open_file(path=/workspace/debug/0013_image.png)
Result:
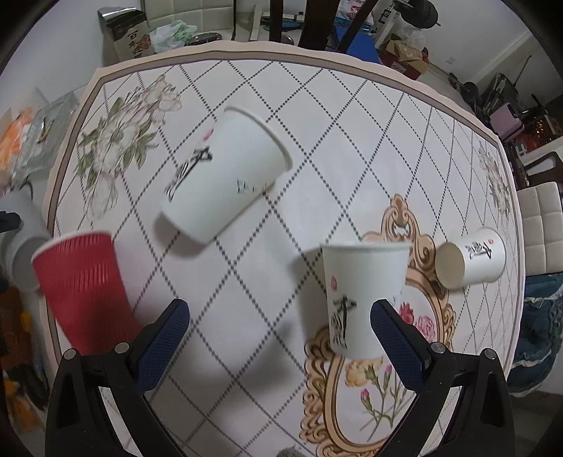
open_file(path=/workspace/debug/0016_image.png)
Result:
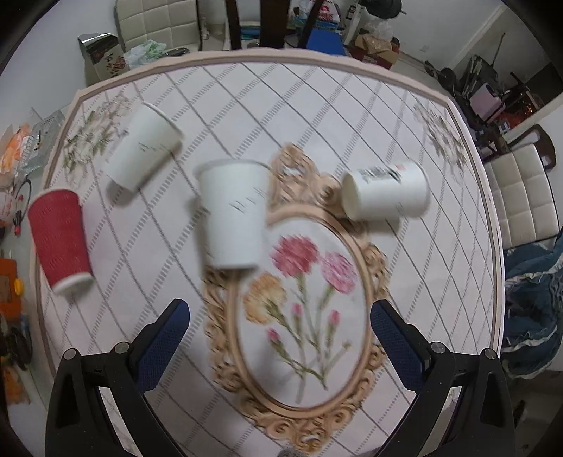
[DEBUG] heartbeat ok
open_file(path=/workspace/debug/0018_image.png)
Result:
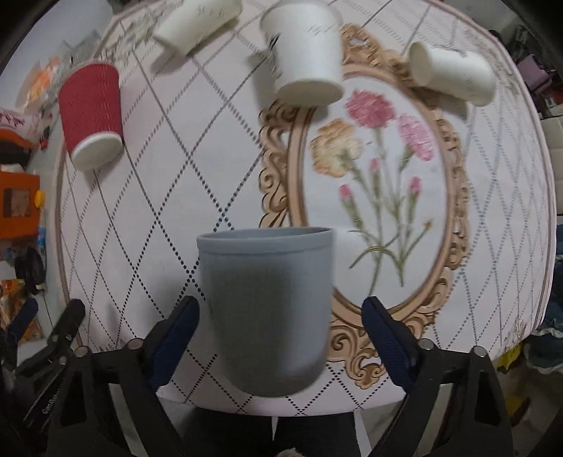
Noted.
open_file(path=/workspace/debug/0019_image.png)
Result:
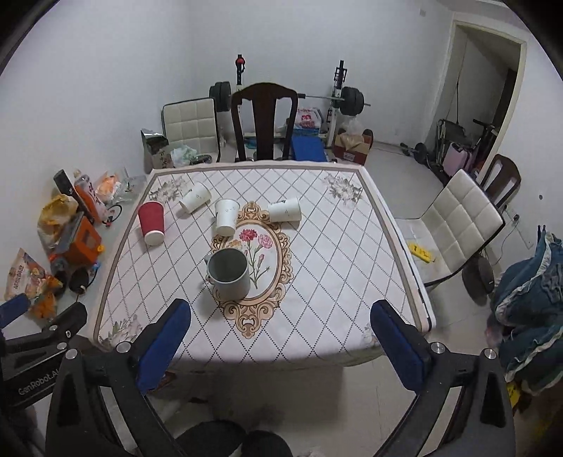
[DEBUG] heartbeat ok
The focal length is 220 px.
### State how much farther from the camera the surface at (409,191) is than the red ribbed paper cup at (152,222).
Approximately 59.4 inches.

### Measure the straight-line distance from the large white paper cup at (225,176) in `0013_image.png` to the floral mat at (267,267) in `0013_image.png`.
Approximately 3.5 inches.

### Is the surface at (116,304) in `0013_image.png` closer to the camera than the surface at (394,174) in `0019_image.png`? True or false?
True.

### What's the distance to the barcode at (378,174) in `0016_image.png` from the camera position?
Approximately 8.0 inches.

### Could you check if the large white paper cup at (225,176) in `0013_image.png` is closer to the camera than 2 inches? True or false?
False.

